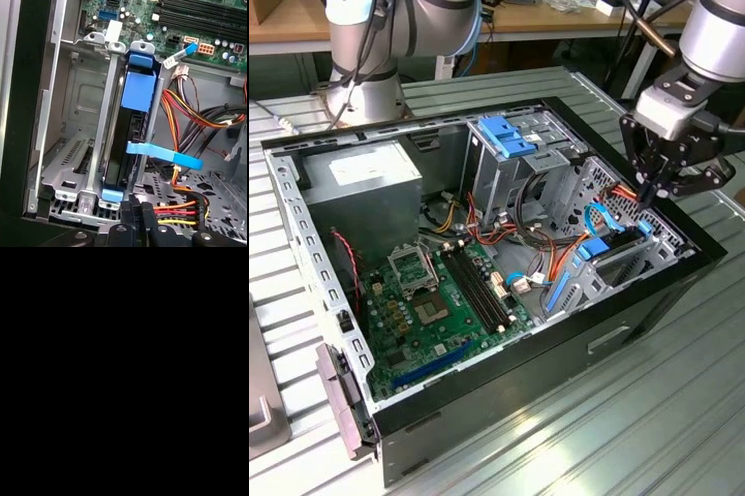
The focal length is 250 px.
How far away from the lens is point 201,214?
0.569 ft

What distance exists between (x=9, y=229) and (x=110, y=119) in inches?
4.47

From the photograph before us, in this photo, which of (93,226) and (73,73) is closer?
(93,226)

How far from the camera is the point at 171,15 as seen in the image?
294 mm

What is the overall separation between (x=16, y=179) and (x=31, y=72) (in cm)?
7.7

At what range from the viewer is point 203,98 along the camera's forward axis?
33.2cm

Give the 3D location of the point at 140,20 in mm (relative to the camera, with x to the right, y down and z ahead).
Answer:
(20, -125, 294)

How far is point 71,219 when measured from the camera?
18.8 cm

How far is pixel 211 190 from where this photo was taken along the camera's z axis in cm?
30.6

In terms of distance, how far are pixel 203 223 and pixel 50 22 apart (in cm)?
17.2

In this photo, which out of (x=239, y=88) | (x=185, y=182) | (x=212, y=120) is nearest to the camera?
(x=212, y=120)

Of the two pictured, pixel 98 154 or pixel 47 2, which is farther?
pixel 98 154

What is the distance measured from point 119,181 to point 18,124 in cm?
8.8

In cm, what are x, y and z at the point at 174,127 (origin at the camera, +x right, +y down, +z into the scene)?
(5.8, 0.5, 27.9)

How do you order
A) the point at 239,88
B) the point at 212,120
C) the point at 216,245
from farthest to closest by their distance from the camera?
the point at 239,88 → the point at 212,120 → the point at 216,245

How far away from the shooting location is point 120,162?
194mm

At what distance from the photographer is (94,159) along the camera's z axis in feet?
0.63

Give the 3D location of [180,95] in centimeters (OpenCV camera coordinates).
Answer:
(7.1, -3.4, 30.5)

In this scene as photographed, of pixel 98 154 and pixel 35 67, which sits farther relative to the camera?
pixel 98 154

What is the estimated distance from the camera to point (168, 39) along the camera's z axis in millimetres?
294

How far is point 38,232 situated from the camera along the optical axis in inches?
7.26

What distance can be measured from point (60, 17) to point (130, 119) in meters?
0.09

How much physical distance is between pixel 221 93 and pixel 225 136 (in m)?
0.06
